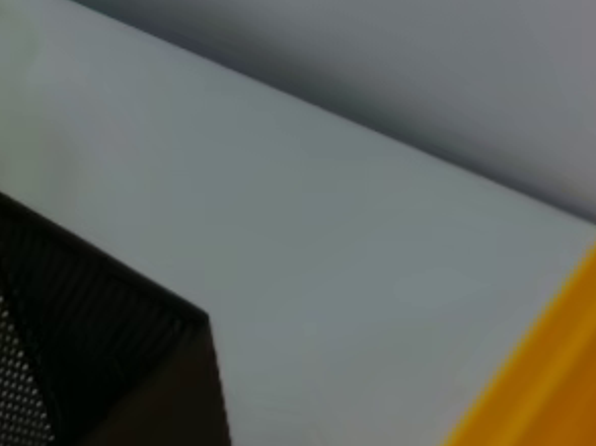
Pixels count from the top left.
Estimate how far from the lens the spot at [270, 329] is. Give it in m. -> 0.408
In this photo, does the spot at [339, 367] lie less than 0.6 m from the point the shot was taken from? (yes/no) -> yes
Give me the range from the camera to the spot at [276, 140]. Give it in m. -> 0.474
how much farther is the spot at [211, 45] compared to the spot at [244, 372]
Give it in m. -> 0.131
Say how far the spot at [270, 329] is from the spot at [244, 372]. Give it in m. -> 0.019
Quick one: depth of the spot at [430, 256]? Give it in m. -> 0.429
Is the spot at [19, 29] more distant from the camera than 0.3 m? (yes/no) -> yes
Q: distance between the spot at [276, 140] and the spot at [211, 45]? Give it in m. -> 0.074
